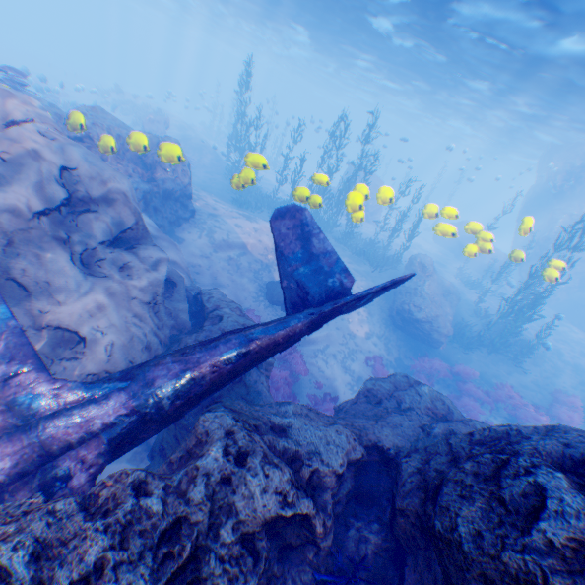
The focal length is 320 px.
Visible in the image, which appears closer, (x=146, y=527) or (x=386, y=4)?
(x=146, y=527)

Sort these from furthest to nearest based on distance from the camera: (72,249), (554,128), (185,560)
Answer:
1. (554,128)
2. (72,249)
3. (185,560)

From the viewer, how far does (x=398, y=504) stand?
3.79 m

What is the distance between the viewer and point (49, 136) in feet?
20.5

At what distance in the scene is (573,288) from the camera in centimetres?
2770

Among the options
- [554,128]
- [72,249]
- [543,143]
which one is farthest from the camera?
[543,143]

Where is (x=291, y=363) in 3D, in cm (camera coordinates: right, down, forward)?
(-4, 271, 1195)

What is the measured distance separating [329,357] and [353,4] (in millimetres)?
20045

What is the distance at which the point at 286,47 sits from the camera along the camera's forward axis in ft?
122

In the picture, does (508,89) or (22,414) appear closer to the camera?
(22,414)

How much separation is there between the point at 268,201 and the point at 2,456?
67.8ft

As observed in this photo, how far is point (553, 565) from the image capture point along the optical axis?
7.36ft

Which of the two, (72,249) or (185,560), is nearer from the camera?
(185,560)

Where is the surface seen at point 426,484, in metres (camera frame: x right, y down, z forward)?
(1.57, 2.24, 3.64)

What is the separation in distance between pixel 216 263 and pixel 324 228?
1111cm

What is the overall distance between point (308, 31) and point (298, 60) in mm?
16832

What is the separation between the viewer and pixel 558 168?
25.9 meters

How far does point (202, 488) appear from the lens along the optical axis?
10.5 feet

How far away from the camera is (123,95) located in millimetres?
34218

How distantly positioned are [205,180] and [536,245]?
27631 mm

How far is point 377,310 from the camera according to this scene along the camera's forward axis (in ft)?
56.1

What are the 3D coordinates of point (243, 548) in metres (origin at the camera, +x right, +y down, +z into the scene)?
(-0.49, 2.61, 3.21)

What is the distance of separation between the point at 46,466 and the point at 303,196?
731 centimetres
